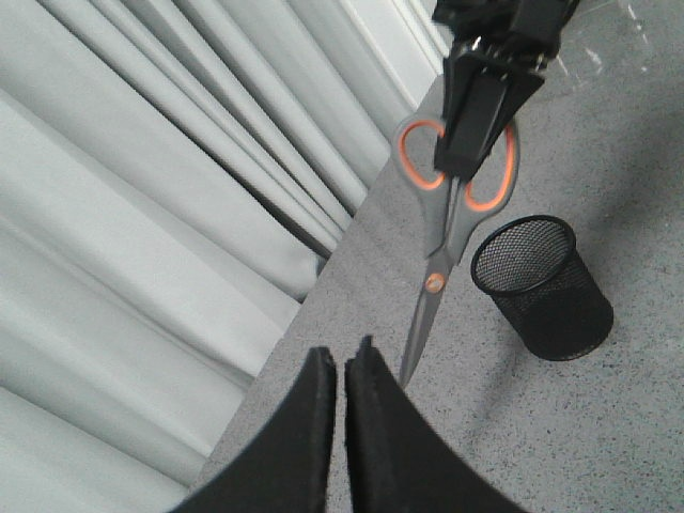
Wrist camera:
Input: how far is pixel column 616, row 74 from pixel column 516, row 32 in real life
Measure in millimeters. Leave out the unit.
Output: 539
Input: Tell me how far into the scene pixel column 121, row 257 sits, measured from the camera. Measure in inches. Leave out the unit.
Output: 23.5
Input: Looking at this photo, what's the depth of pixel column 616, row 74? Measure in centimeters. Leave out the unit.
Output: 71.9
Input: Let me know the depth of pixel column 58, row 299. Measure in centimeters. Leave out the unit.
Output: 55.6
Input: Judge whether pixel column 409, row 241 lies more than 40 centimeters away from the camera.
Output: Yep
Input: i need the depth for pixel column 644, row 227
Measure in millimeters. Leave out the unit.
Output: 511
